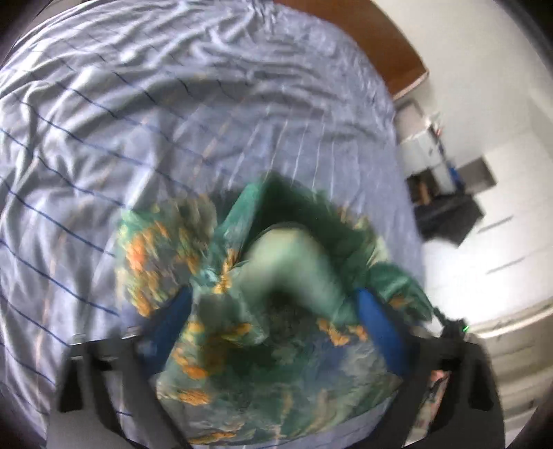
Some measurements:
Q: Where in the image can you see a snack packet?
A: I'd need a view that shows the snack packet, and this one doesn't.
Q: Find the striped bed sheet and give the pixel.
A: column 138, row 121
